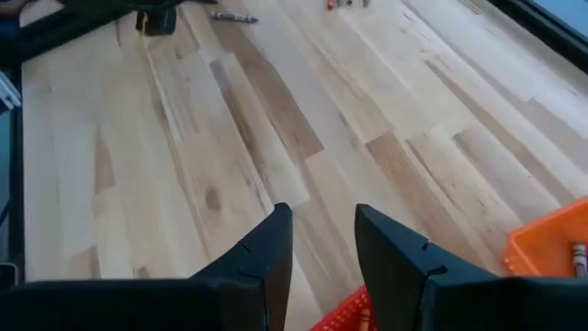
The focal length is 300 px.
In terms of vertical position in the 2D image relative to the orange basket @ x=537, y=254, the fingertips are further up.
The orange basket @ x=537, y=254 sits 28.7 cm from the gripper's fingertips.
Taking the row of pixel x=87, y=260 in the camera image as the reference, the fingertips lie above it.
